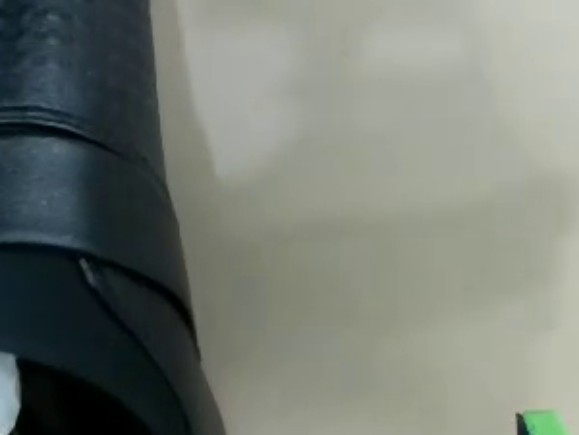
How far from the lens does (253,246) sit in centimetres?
21.3

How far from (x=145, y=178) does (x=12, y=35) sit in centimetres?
4.2

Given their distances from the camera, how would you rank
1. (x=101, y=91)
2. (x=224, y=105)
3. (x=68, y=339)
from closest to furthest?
(x=68, y=339), (x=101, y=91), (x=224, y=105)

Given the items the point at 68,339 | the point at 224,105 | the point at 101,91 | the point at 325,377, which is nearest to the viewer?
the point at 68,339

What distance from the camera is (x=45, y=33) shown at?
0.449 ft

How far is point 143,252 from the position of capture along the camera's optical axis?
0.443ft

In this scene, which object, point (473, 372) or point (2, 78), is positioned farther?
point (473, 372)

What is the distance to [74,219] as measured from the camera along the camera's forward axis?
125 mm

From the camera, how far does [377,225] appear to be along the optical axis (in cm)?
21.5

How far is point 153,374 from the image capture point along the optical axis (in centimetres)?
12.9

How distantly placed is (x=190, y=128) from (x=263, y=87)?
0.024 metres

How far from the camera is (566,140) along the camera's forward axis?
0.698ft

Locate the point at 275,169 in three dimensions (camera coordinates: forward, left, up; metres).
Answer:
(0.208, 0.004, 0.014)

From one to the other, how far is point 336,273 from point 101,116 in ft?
0.331

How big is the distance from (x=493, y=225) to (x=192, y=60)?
10.6 cm

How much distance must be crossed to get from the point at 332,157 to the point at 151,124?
0.222 ft

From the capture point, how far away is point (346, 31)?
20.1cm

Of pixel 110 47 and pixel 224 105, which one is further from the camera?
pixel 224 105

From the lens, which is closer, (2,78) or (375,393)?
(2,78)

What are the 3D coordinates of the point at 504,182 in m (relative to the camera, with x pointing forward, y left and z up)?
(0.214, -0.068, 0.011)

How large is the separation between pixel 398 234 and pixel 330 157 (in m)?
0.032

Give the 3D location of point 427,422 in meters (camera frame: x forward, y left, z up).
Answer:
(0.232, -0.047, -0.070)

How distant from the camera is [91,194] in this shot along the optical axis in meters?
0.130
